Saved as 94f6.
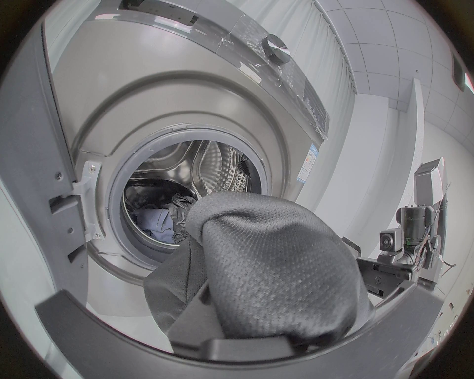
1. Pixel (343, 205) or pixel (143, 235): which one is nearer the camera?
pixel (143, 235)
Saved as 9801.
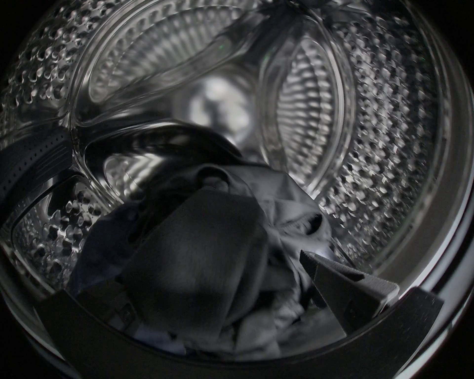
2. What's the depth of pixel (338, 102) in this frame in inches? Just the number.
7.0
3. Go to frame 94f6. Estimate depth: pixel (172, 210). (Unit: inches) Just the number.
16.0
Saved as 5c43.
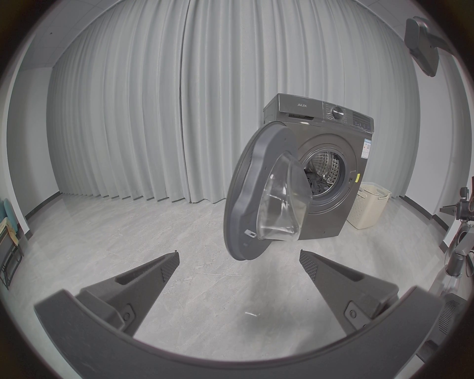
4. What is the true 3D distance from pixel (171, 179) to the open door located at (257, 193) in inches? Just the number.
44.4
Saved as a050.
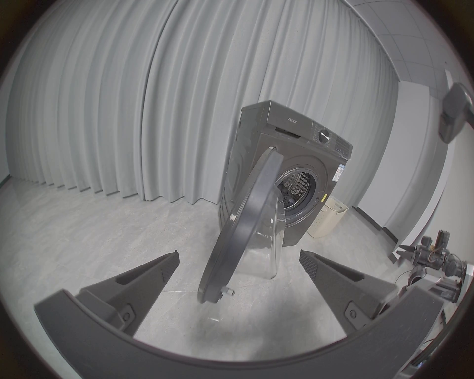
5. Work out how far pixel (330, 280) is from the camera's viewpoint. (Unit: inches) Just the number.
2.1
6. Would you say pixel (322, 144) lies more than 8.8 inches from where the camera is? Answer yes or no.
Yes
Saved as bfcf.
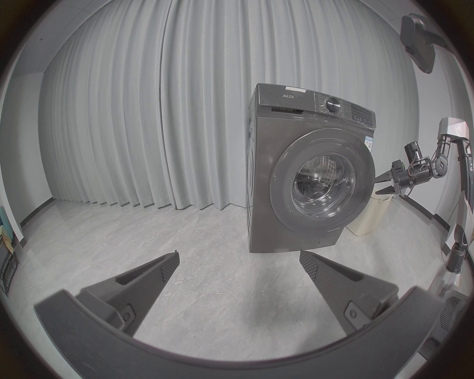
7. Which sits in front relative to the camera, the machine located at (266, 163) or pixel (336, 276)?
pixel (336, 276)
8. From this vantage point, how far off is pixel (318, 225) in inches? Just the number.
24.3
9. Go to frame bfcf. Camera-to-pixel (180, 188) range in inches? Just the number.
42.5
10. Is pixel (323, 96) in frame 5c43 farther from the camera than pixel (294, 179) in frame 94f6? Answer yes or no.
Yes
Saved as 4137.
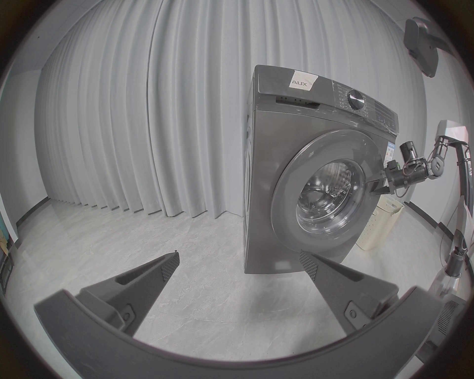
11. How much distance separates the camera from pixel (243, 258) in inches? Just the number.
27.4
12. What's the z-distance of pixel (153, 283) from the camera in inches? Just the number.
2.4
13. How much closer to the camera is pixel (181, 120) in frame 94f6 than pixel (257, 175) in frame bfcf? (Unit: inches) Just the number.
14.0
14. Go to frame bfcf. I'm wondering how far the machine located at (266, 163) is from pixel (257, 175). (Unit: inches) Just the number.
2.4
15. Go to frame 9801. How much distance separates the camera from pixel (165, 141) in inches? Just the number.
5.7
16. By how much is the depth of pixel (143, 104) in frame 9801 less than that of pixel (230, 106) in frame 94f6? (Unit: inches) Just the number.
2.4
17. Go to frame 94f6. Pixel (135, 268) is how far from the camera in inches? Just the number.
7.8
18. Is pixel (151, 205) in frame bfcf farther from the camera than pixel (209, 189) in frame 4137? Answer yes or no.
Yes
